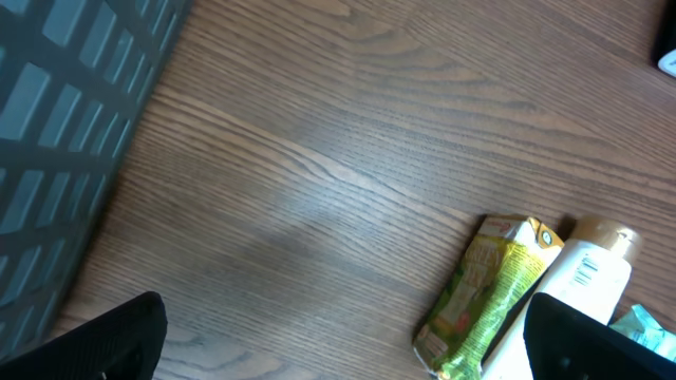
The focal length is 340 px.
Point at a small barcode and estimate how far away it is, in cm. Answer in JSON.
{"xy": [587, 269], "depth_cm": 26.8}
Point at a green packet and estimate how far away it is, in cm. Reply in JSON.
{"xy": [512, 251], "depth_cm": 24.3}
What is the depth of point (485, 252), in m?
0.27
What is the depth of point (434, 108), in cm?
29.2
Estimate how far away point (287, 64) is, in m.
0.27
